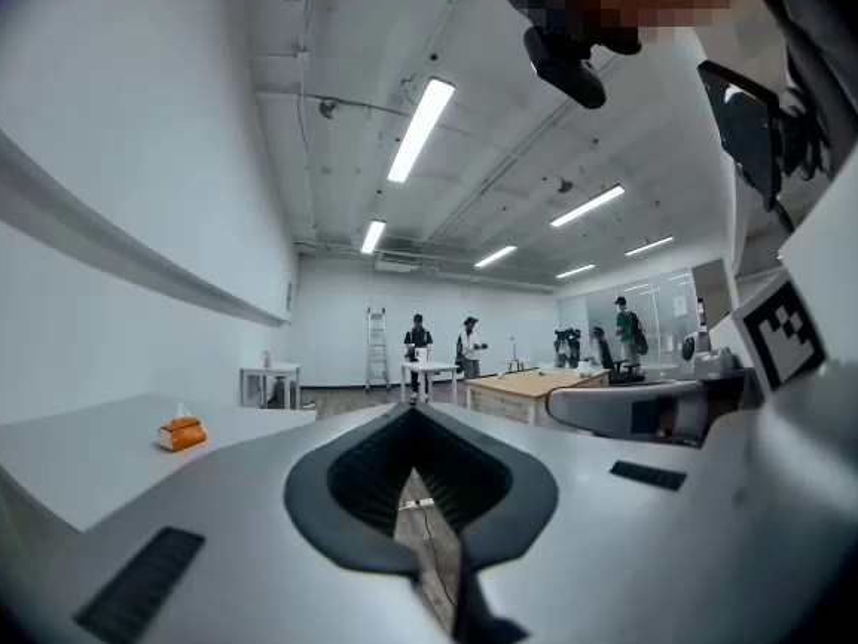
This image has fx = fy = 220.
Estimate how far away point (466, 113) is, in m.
2.009
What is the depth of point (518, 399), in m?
1.387
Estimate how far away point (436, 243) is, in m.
5.063
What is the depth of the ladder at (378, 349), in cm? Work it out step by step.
Real span ~ 158.8 cm
Endpoints: (378, 313), (378, 380)
Span in pixels = 380 - 313 = 67 px
Depth = focal length * real span / span in pixels = 220 * 158.8 / 67 = 521.4 cm
